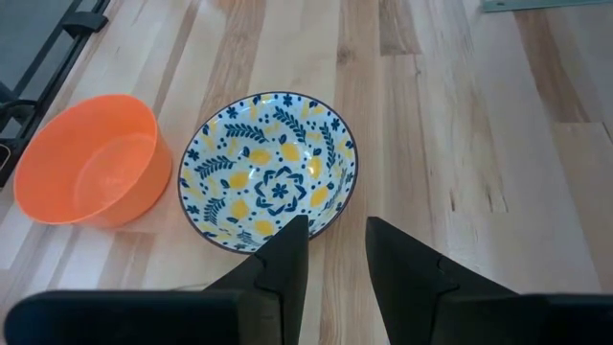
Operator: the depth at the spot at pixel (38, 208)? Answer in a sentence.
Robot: The camera is 9 inches from the spot at pixel (38, 208).
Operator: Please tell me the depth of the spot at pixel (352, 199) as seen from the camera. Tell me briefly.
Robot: Roughly 10 inches from the viewpoint.
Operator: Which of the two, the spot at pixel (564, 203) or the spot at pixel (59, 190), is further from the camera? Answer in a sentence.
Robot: The spot at pixel (59, 190) is further.
